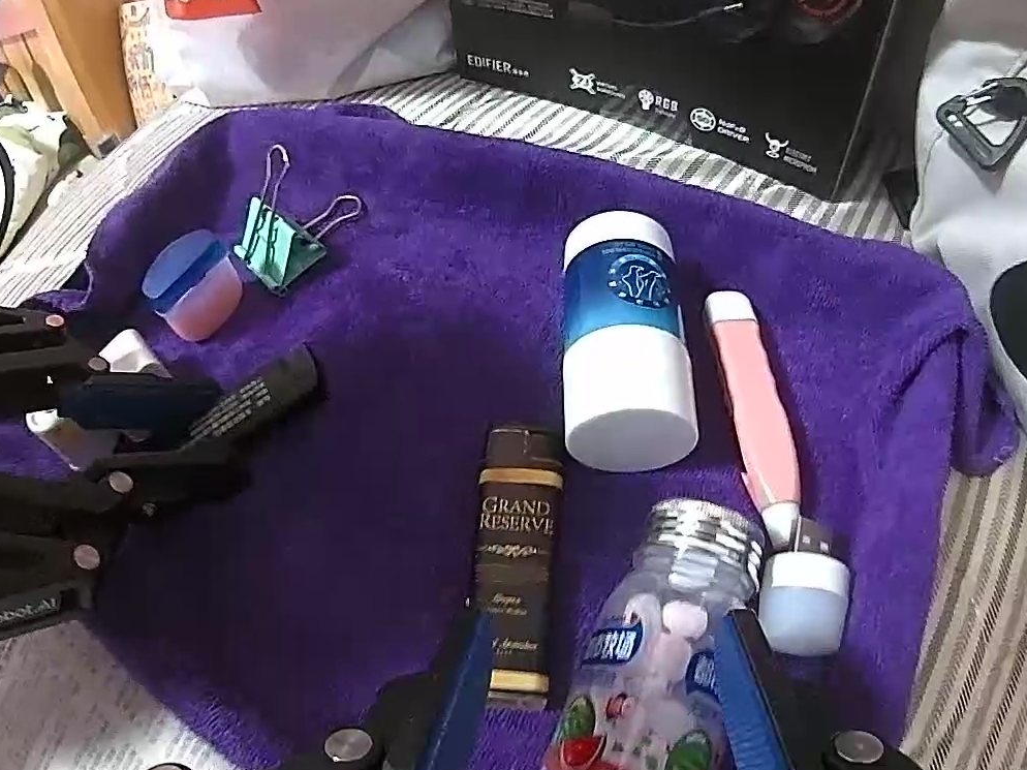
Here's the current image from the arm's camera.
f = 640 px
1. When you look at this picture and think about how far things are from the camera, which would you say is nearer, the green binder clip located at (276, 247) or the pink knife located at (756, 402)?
pink knife
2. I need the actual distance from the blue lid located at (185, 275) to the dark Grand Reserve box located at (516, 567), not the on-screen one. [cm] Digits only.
16.1
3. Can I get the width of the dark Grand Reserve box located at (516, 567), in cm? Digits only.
2.1
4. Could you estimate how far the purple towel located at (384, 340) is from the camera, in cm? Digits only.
20.9
